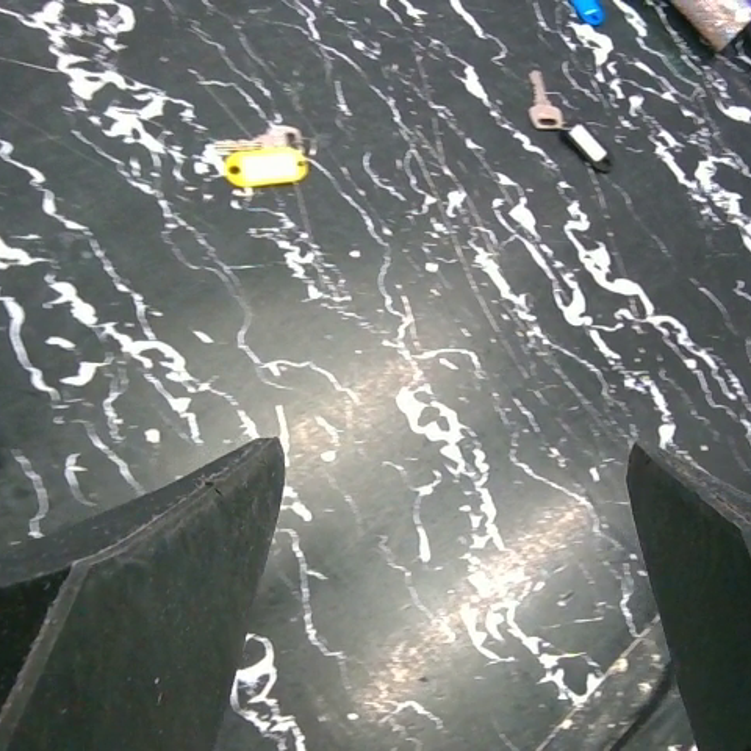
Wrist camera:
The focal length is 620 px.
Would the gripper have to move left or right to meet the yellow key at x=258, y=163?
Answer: Left.
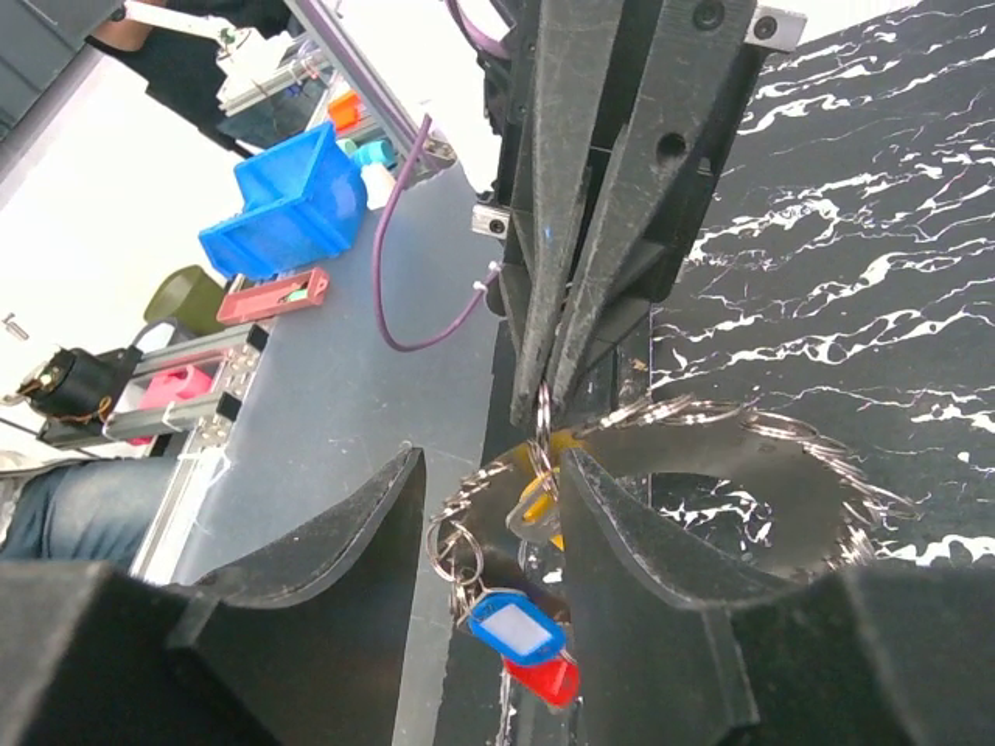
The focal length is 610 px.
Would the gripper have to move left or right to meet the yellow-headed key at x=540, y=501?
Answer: Right.
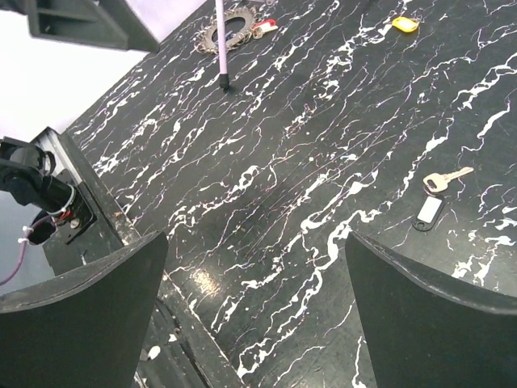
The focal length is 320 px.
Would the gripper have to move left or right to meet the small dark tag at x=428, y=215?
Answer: Right.
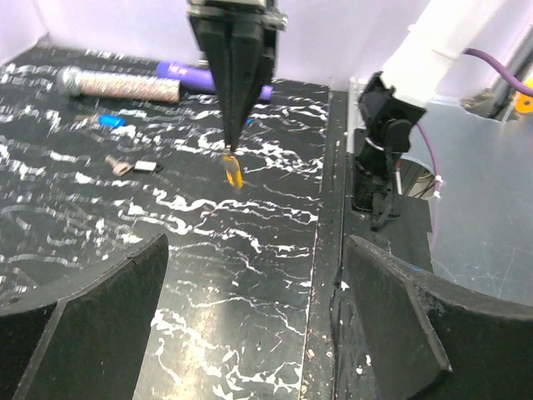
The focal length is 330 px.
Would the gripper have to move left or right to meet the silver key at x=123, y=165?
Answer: Left.
